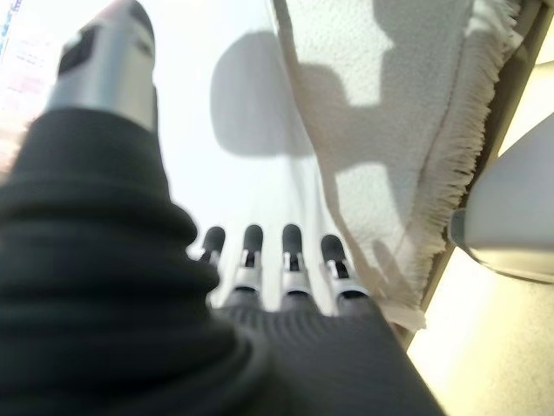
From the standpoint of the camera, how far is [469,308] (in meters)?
0.474

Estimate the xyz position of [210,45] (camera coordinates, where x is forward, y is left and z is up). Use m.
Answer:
(0.323, 0.084, 0.204)

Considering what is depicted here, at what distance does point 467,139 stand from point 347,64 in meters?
0.175

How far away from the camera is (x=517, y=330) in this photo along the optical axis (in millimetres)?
447

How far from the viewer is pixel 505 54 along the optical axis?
0.356 meters

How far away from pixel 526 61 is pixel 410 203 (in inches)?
9.12

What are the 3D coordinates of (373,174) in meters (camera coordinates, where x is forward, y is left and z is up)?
(0.341, -0.117, 0.042)

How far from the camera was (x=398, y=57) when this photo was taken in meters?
0.334

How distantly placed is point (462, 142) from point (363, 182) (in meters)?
0.133

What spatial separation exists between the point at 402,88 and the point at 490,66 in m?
0.117

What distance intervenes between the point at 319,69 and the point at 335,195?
0.167 metres

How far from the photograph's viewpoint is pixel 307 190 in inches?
12.37

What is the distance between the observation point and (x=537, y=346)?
0.432m

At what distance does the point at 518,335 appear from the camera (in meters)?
0.446

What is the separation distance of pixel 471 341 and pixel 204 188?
0.483 meters

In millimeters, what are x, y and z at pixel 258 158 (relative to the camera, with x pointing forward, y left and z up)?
(321, 23, 62)

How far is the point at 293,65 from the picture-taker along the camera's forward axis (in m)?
0.346

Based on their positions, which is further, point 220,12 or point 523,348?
point 523,348

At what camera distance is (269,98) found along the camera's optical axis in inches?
12.84
